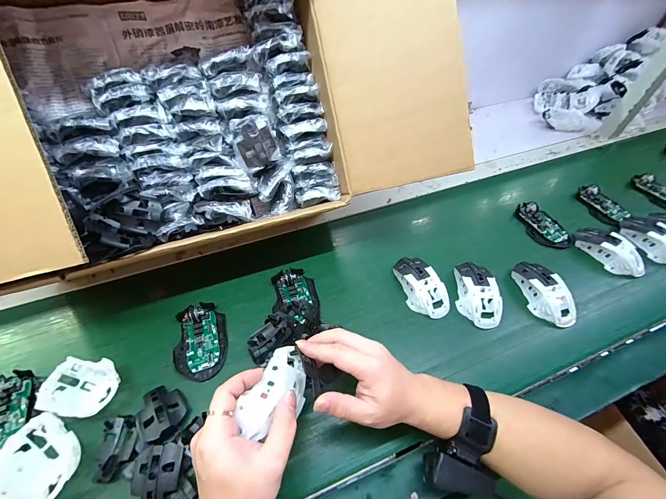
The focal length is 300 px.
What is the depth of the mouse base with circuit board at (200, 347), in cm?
44.0
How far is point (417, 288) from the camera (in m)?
0.475
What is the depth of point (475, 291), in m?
0.466
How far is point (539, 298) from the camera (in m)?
0.466
